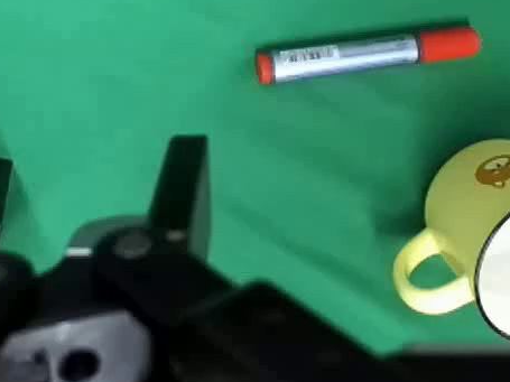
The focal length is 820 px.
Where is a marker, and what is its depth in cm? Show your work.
Location: (453, 42)
Edges: (257, 68), (479, 39)
Apparent size = √((479 - 257)² + (68 - 39)²) = 224 px
Real size ≈ 12.9 cm
Depth = focal length × real size / apparent size = 820 × 12.9 / 224 = 47.2 cm
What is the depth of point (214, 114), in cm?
45.9
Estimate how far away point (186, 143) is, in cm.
15.1
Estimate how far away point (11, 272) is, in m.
0.108
